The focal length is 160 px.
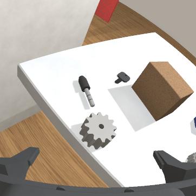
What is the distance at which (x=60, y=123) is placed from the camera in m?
0.195

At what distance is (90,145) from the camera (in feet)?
0.588

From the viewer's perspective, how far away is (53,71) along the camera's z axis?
23.8cm

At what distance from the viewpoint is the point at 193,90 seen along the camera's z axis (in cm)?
39.2

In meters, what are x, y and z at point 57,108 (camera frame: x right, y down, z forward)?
(-0.052, 0.013, 0.199)

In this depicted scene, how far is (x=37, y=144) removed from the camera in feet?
3.195

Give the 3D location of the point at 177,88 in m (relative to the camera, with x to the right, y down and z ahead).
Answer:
(0.120, -0.012, 0.219)

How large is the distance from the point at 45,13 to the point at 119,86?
0.483 metres

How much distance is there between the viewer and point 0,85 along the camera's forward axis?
2.129ft

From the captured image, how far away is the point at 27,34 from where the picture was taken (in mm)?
564

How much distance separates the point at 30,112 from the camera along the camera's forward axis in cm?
104.0

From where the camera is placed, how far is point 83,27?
78.9cm

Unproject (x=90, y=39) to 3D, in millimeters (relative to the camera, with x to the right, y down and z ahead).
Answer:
(-107, -800, 2087)
